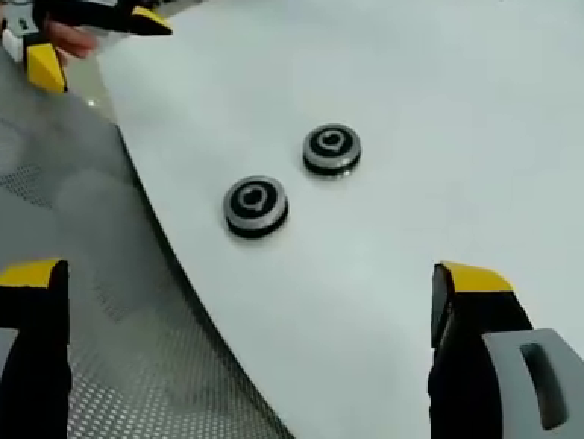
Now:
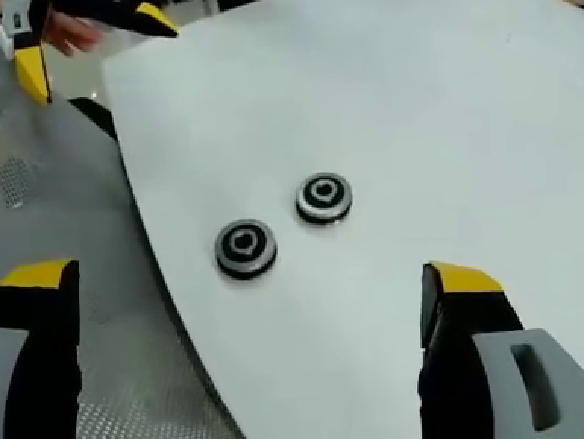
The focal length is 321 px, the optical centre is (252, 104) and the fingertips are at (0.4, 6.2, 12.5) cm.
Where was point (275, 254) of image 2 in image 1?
[287, 208]
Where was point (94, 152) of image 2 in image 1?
[96, 138]
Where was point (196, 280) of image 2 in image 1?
[205, 244]
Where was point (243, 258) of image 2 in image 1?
[253, 215]
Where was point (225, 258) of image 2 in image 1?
[234, 216]
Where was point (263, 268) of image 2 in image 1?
[274, 223]
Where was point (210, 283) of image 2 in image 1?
[220, 245]
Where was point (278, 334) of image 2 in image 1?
[297, 294]
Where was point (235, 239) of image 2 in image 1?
[244, 195]
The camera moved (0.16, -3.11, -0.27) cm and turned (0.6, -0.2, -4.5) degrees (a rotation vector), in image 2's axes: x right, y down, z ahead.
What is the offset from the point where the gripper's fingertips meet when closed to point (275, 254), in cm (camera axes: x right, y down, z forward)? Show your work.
In image 1: (287, 208)
Lens distortion: too large to triangulate
Depth ~ 20.6 cm
Right of the camera ~ 1.6 cm
Down from the camera ~ 10.4 cm
Offset = (right, down, depth) - fingertips = (1.6, 10.4, 20.6) - (0.4, 6.2, 12.5) = (1.2, 4.2, 8.1) cm
Between the fingers? no
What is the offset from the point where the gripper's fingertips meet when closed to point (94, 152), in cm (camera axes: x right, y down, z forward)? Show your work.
In image 1: (96, 138)
Lens distortion: too large to triangulate
Depth ~ 32.5 cm
Right of the camera ~ -17.6 cm
Down from the camera ~ 5.3 cm
Offset = (right, down, depth) - fingertips = (-17.6, 5.3, 32.5) - (0.4, 6.2, 12.5) = (-18.0, -0.9, 20.0) cm
Between the fingers? no
